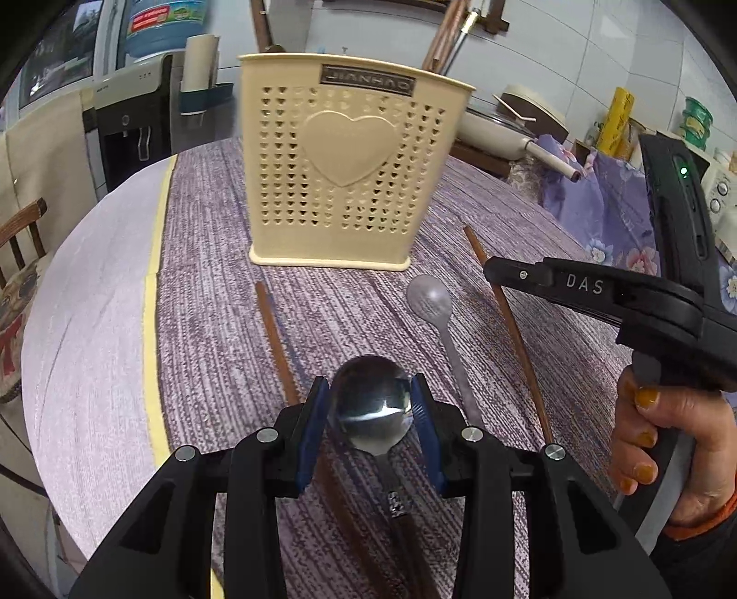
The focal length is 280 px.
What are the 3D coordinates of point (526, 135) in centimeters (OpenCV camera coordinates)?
(46.2, -51.0, 61.9)

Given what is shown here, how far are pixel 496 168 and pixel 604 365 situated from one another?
70.9 cm

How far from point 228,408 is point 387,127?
181 mm

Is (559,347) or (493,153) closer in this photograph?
(559,347)

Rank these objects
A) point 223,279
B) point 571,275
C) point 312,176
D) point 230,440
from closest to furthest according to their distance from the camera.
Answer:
point 571,275
point 230,440
point 312,176
point 223,279

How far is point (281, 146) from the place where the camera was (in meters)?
0.143

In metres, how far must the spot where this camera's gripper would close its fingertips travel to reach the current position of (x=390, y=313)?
0.076

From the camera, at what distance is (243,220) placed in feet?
0.805

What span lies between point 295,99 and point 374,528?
0.223 metres

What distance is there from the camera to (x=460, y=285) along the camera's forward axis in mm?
234

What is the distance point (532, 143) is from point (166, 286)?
884 millimetres

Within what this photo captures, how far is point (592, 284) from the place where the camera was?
8.7 centimetres

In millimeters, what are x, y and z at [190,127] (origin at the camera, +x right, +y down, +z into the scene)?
(-504, -512, 553)

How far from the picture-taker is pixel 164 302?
165mm

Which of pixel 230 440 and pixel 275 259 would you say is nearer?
pixel 230 440

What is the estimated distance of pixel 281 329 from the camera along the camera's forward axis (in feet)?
0.559

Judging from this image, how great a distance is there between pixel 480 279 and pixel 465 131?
0.681 metres

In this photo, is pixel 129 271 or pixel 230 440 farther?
pixel 129 271

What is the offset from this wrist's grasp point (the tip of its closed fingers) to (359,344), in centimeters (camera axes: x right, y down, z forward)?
(-0.6, -1.3, 4.3)

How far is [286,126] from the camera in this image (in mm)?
133

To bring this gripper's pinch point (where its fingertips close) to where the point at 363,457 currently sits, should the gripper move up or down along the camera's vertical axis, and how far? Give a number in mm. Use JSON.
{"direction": "down", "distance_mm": 39}

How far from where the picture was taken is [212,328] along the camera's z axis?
0.524ft

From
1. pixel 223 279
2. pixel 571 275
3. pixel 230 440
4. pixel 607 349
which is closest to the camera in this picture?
pixel 571 275

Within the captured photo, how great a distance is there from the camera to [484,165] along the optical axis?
0.703 m

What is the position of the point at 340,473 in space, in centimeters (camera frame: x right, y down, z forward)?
(-1.4, 7.9, 11.9)

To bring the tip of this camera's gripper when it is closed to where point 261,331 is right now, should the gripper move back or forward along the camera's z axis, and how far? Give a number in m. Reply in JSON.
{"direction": "forward", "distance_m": 0.037}

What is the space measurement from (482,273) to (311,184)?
0.576ft
